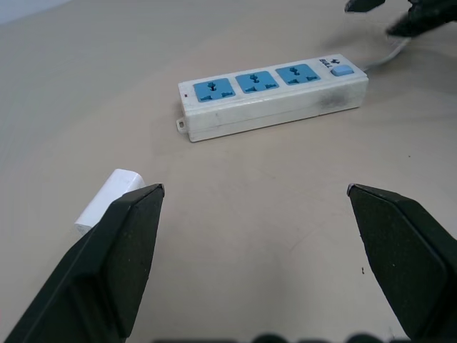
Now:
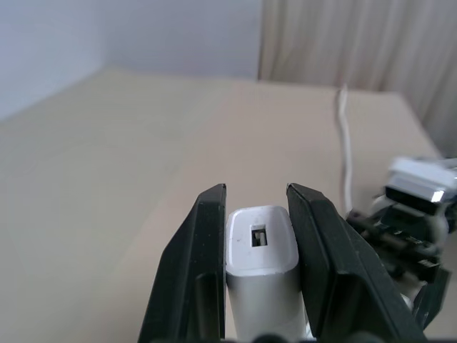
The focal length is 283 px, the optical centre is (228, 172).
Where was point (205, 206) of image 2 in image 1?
on the gripper
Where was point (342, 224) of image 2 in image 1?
on the gripper
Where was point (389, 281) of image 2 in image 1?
on the gripper
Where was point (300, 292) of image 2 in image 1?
on the gripper
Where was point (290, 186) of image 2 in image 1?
on the gripper
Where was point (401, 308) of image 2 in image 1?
on the gripper
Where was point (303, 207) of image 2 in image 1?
on the gripper
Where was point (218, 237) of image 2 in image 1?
on the gripper
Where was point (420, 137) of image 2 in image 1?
out of view
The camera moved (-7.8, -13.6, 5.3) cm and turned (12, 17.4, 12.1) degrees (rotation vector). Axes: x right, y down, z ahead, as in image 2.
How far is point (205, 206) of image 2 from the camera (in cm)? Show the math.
Same point in image 1: it moves with the camera, so can't triangulate
Depth by eye ≈ 8.2 cm
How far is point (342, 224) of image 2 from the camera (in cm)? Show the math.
Same point in image 1: it moves with the camera, so can't triangulate
Depth by eye ≈ 7.0 cm
